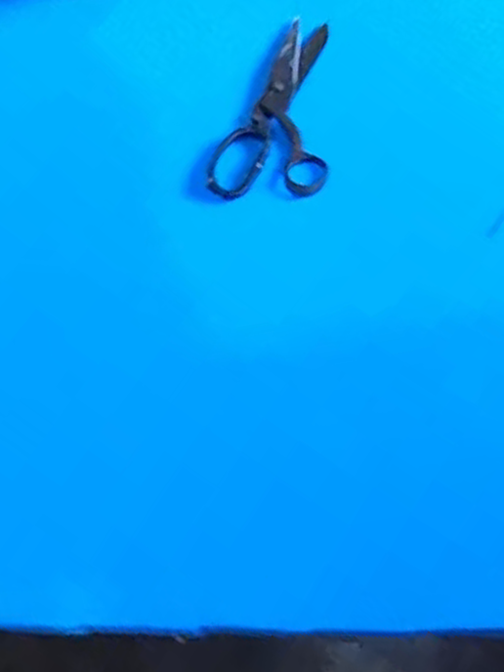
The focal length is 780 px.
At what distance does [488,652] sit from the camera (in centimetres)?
84.1

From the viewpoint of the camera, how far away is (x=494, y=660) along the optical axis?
837 millimetres

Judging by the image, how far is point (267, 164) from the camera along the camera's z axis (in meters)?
0.492

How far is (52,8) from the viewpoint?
610 millimetres

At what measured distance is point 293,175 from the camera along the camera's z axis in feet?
1.596

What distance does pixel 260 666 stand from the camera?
851 mm

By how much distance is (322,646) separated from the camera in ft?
2.802

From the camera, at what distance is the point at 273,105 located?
1.700 ft
